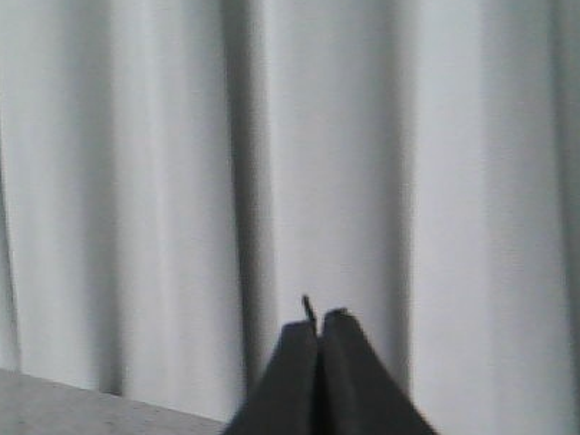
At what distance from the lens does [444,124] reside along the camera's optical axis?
0.508 m

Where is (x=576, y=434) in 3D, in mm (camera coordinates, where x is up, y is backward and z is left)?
(-159, -521, -211)

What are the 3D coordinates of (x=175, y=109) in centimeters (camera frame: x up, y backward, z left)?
(9.1, -59.7, 9.7)

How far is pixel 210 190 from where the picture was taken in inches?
24.15

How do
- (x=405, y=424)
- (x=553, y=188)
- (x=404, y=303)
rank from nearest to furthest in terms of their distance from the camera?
(x=405, y=424) < (x=553, y=188) < (x=404, y=303)

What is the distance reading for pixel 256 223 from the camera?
2.072ft

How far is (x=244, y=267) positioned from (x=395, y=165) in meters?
0.171

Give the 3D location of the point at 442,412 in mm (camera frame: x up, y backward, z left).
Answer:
(-152, -557, -120)

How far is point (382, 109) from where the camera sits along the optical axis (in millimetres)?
558

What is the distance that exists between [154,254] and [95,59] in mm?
197

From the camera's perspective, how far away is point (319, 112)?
1.825 feet

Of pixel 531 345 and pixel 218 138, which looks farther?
pixel 218 138

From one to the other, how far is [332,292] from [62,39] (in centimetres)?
34.7

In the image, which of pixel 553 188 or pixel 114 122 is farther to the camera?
pixel 114 122

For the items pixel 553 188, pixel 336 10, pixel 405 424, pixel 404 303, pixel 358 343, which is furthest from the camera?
pixel 404 303

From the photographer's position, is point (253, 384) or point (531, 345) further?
point (253, 384)

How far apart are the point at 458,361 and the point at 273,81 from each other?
259 millimetres

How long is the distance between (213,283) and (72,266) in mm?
165

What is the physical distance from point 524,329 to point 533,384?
4.2cm

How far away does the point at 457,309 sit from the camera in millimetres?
530

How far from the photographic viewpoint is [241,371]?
653 mm

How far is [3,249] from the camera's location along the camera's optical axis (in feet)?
2.475

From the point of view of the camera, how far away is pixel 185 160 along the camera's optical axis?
0.607 metres
